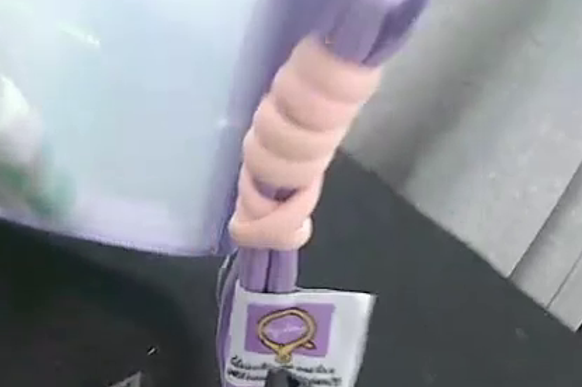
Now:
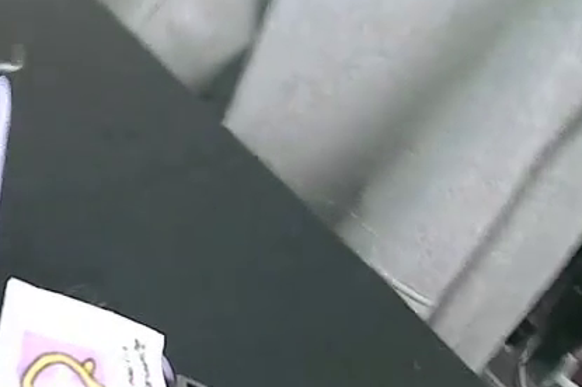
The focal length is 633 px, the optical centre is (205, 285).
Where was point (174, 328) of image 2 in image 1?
hidden
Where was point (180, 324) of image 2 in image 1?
hidden
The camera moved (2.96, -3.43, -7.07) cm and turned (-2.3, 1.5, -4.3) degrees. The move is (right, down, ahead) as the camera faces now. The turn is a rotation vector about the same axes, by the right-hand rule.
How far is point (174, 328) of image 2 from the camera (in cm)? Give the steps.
In image 1: hidden, so can't triangulate
Depth ≈ 37.0 cm
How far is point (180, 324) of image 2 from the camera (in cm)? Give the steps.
In image 1: hidden, so can't triangulate
Depth ≈ 37.3 cm
